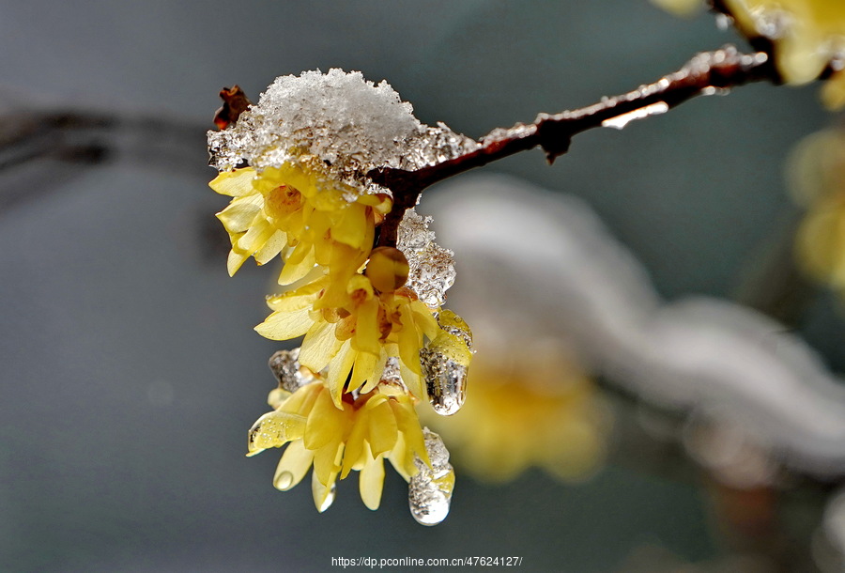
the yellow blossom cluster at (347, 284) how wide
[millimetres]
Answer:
Approx. 30 millimeters.
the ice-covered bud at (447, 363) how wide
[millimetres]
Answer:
Approx. 7 millimeters.
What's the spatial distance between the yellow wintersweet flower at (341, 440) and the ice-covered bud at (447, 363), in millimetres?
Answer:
Approx. 19 millimeters.
